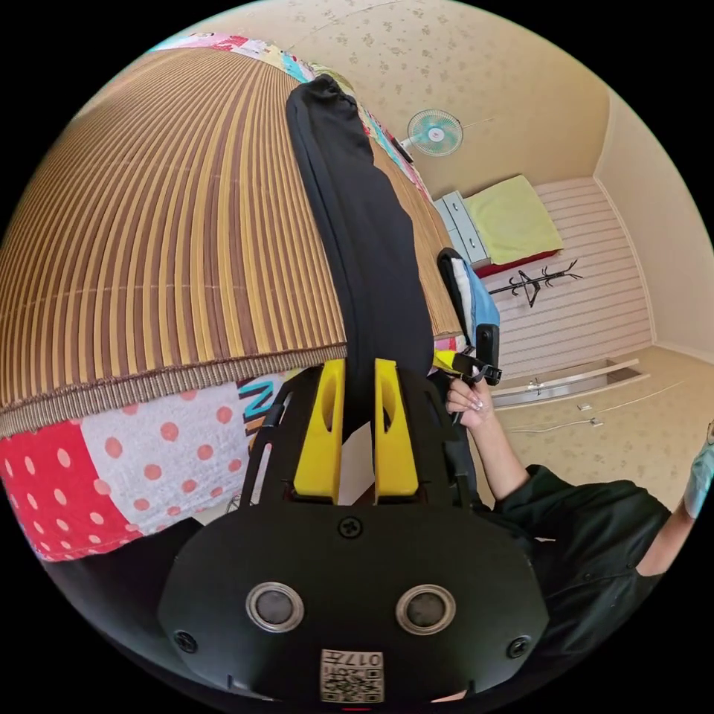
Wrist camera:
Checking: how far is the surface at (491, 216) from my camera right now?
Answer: ~191.9 centimeters.
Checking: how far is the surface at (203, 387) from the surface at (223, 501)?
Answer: ~10.5 centimeters.
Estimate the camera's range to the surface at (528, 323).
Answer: ~225.4 centimeters.
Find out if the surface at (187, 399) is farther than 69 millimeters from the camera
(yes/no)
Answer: Yes.
